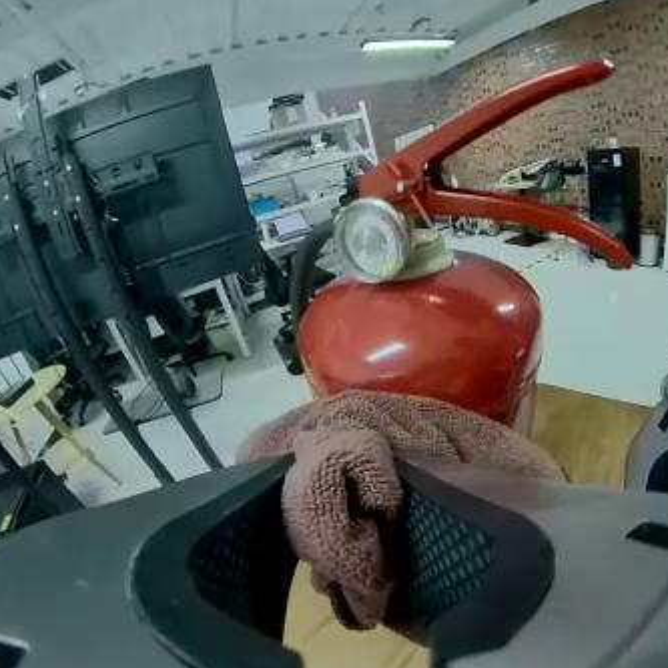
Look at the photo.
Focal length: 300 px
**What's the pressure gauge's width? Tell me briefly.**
The pressure gauge has a width of 3.1cm.

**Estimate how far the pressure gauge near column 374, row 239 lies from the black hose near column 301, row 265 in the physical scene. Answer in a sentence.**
A string stretched from the black hose near column 301, row 265 to the pressure gauge near column 374, row 239 would measure 8.7cm.

